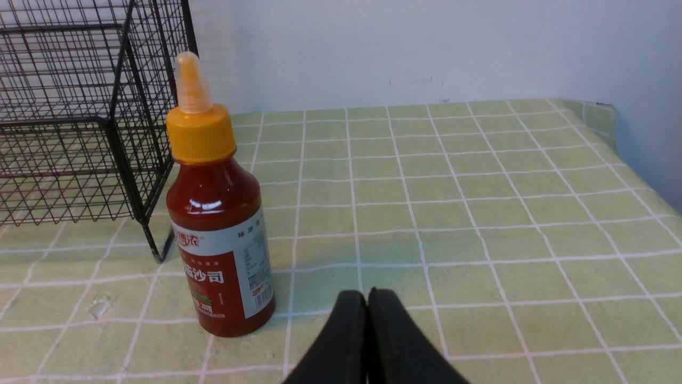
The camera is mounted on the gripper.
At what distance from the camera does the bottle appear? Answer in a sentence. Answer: I'd estimate 25.7cm.
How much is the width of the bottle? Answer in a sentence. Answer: My estimate is 5.1cm.
